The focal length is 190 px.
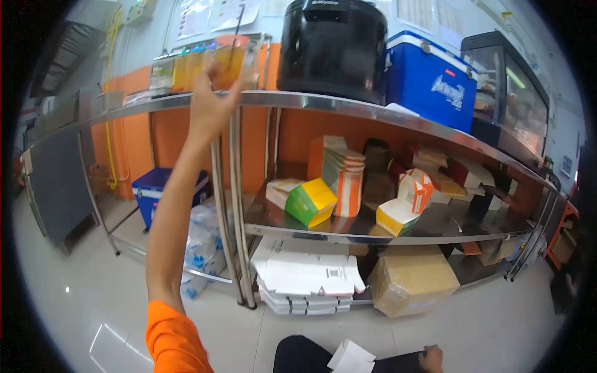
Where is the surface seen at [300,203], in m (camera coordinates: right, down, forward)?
(-0.004, 0.043, 0.548)

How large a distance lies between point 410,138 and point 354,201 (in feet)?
1.766

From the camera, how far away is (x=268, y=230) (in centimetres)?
53.8

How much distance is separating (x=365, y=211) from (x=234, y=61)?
0.879 meters

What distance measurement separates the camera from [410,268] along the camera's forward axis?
2.054ft

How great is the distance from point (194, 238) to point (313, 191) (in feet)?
1.874

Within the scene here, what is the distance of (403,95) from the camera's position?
62.5cm

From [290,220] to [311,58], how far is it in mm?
524

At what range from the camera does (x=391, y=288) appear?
1.911 ft

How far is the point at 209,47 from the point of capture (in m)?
0.533

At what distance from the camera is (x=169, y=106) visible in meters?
0.977

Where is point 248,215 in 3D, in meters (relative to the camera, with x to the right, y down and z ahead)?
(-0.188, 0.096, 0.651)

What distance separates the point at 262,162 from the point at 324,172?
53.1cm

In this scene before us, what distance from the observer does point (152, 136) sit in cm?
111.5

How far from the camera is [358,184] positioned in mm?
606

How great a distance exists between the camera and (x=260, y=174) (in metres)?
1.064

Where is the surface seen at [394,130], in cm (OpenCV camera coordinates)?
(47.8, -30.3, 87.9)
